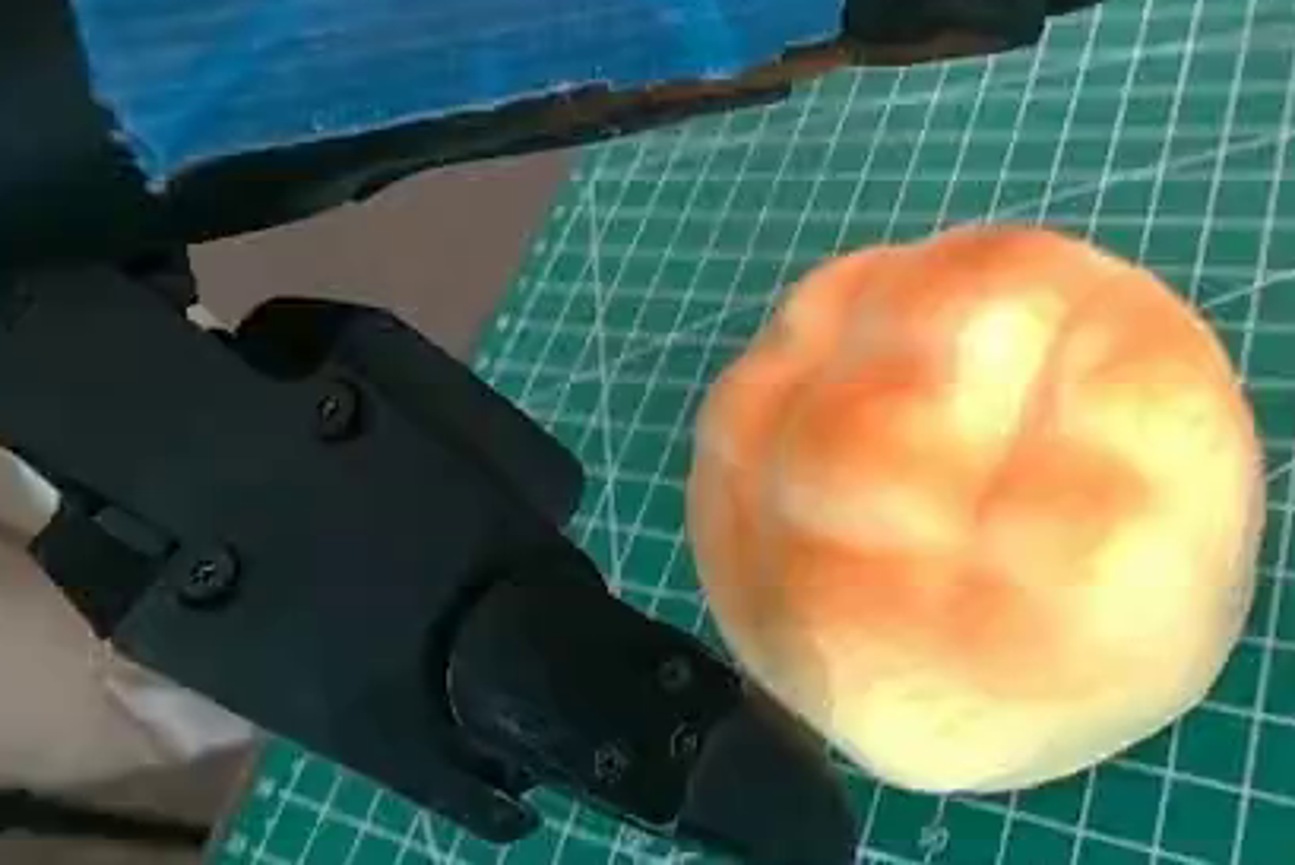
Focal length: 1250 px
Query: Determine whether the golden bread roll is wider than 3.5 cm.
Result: yes
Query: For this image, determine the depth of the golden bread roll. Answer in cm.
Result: 14.2 cm
